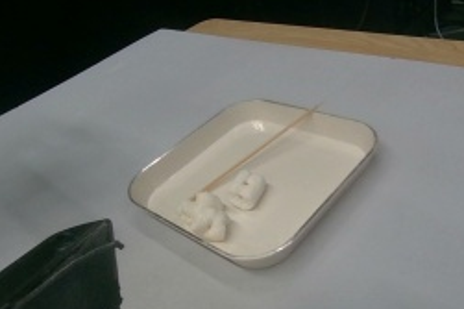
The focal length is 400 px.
Horizontal move in the image needed to bring the thin wooden skewer at pixel 215,182 to the cream square tray at pixel 313,160: right.
camera-frame move from the marshmallow at pixel 248,185 to the cream square tray at pixel 313,160: 49 millimetres right, 22 millimetres up and 22 millimetres forward
